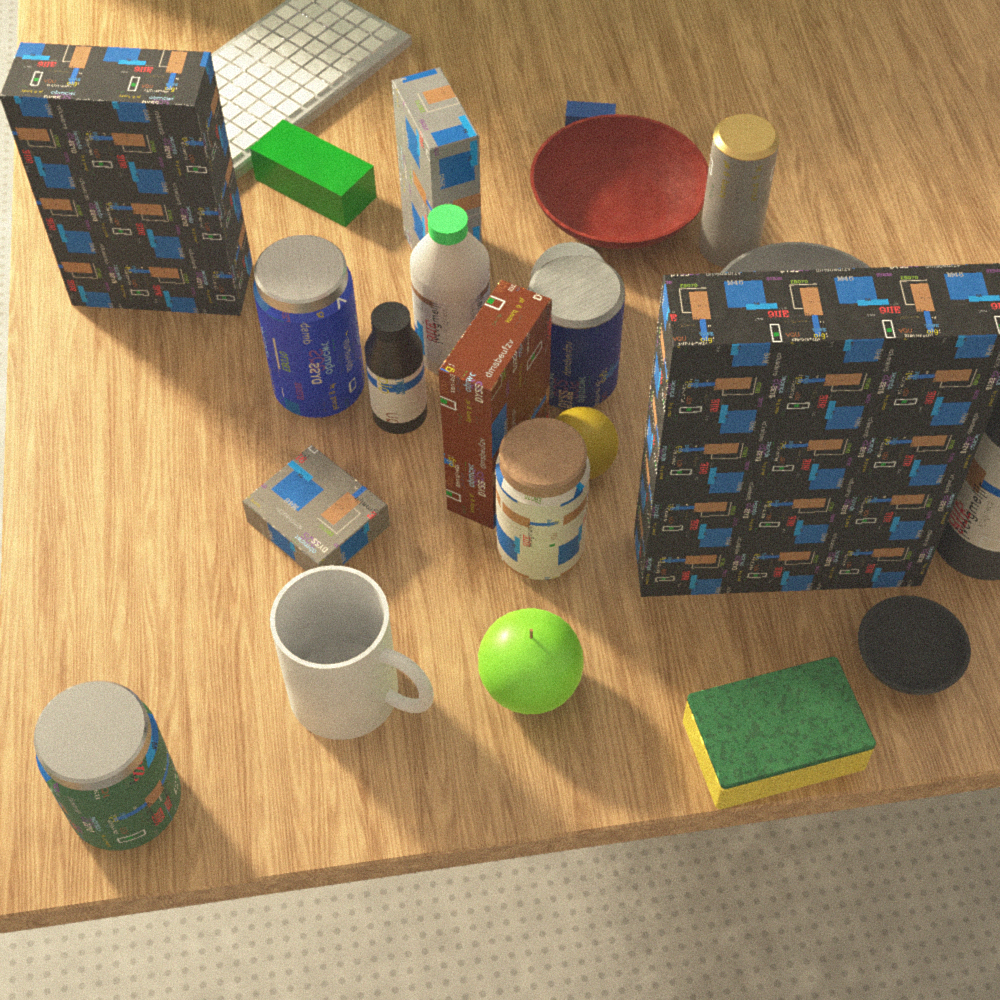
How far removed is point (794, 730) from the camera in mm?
1078

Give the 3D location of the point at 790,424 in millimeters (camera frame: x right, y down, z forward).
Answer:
(185, -48, 1013)

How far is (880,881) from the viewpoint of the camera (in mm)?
1770

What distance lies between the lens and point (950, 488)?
1081mm

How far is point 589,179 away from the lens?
4.675 feet

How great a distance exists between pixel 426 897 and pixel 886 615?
790mm

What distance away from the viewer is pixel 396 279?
1.365m

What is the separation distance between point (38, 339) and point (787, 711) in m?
0.691

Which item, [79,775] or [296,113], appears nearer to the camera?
[79,775]

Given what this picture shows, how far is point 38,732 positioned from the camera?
3.293 ft

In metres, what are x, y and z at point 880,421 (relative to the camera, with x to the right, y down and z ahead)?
(0.243, -0.050, 1.014)

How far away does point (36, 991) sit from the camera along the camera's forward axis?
5.603 ft

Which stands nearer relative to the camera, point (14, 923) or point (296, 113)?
point (14, 923)

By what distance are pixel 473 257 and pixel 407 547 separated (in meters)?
0.228

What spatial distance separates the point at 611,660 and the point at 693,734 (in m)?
0.088

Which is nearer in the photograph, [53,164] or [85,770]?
[85,770]

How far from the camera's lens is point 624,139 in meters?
1.429
